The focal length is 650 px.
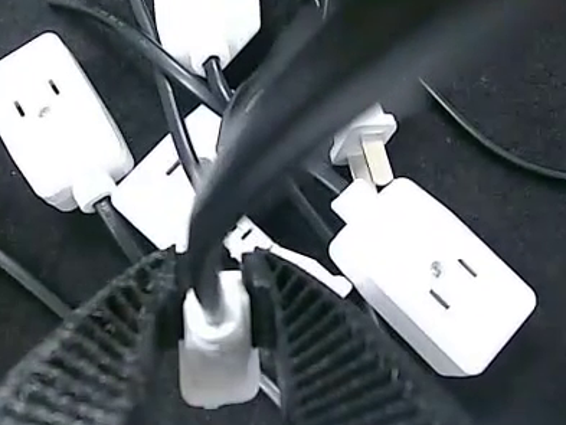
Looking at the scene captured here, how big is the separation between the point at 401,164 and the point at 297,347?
0.344 ft

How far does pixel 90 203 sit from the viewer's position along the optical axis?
18.2 centimetres

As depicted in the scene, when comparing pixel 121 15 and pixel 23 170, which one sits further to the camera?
pixel 121 15

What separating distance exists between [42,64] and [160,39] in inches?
1.39

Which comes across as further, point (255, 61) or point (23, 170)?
point (255, 61)

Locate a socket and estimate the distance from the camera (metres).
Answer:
(432,271), 0.171 metres

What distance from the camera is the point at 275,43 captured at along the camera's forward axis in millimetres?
211

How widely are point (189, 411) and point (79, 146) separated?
3.16 inches

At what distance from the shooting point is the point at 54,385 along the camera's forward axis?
3.69 inches

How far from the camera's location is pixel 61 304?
191 millimetres

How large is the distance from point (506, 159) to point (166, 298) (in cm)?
12.4

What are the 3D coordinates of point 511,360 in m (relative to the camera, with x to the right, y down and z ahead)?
(0.062, 0.040, 0.184)

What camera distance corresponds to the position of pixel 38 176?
0.596 feet

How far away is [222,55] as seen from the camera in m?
0.18

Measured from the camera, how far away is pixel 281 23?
21.2 centimetres

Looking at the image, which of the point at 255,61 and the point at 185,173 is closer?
the point at 185,173

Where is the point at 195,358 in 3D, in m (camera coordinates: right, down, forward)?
(-0.016, 0.027, 0.121)

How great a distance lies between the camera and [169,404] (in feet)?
0.61

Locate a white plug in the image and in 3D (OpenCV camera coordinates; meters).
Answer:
(216, 352), at (-0.012, 0.026, 0.121)
